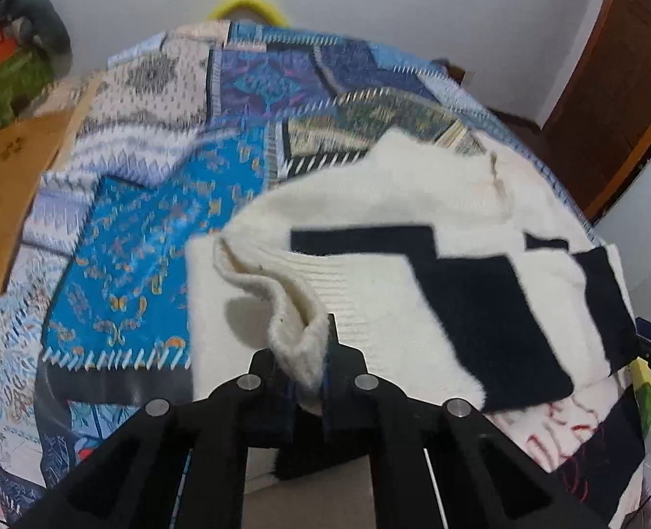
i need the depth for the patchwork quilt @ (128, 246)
About 0.21 m
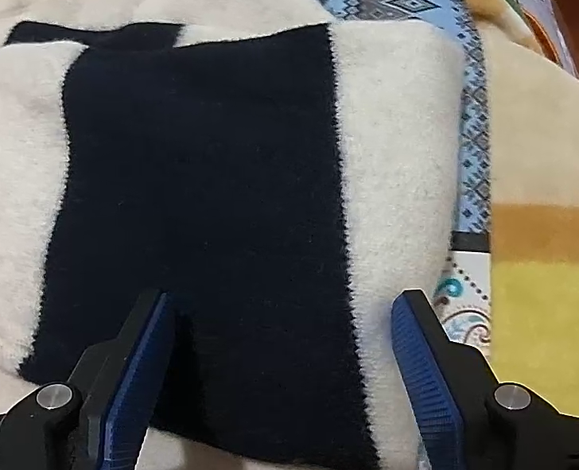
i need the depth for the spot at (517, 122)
About 0.18 m
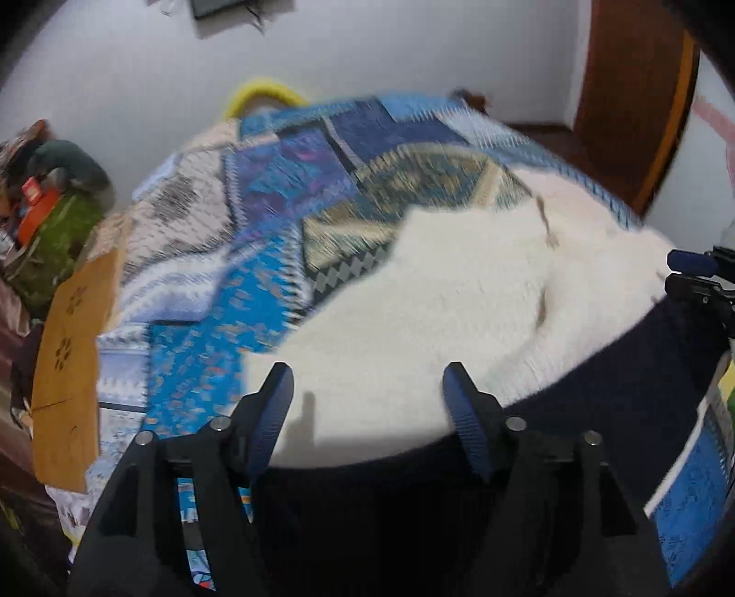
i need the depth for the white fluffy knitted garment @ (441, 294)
About 0.17 m
